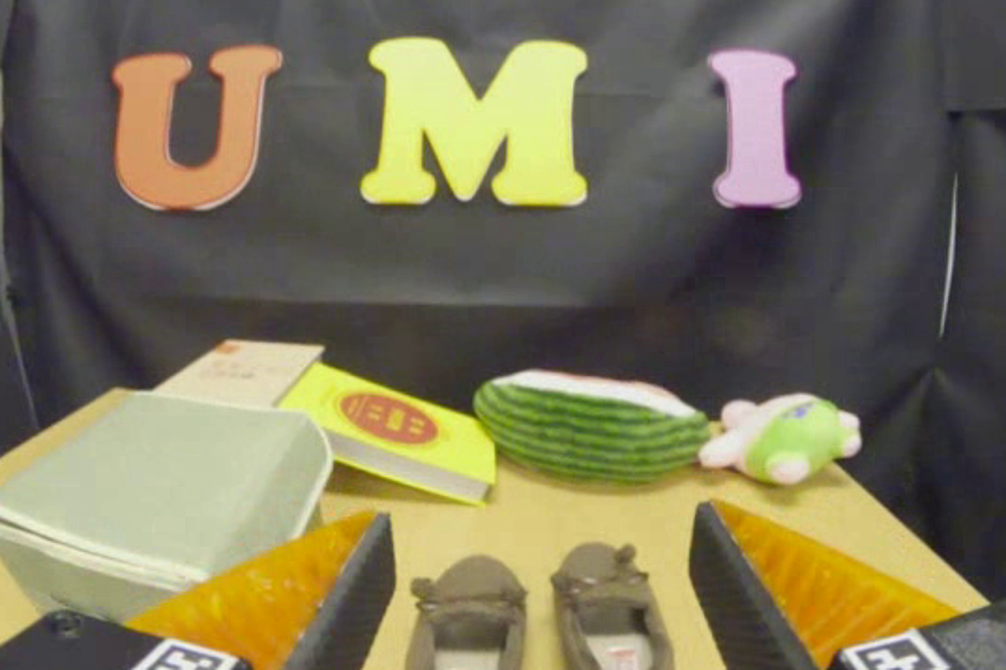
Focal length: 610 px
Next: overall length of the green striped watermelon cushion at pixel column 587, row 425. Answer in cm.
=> 29.8 centimeters
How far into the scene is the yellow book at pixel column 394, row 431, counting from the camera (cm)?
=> 71.8 centimeters
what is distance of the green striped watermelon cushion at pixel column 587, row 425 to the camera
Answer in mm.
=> 715 millimeters
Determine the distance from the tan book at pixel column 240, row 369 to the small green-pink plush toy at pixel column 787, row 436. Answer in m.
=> 0.720 meters
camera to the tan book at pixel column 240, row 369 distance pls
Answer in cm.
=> 77.0 centimeters
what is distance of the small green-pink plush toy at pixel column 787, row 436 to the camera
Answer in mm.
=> 680 millimeters
